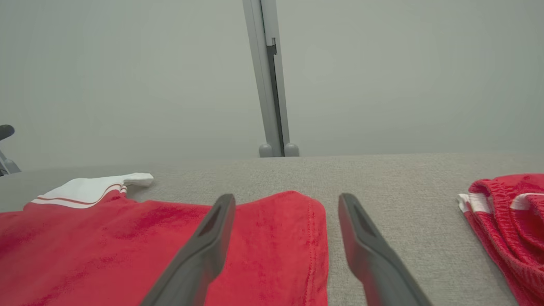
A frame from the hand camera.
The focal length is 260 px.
Operator: What is the distance between the camera and the surface at (189, 226) (inches)? Return JSON.
Robot: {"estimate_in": 9.6}
Operator: Range to the surface at (516, 71) (inches)? Return JSON.
Robot: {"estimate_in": 21.4}
Operator: Find the depth of the surface at (519, 3). Give it in inches. Return JSON.
Robot: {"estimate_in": 19.4}
Operator: The surface at (119, 179) is how far from the surface at (343, 104) (inches)? Return JSON.
Robot: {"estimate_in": 20.3}
Operator: Depth to the surface at (119, 179), please. Give it in inches. Return JSON.
Robot: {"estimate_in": 13.8}
Operator: Which is nearest the camera out of the surface at (84, 101) and the surface at (343, 104)? Return JSON.
Robot: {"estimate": "surface at (343, 104)"}
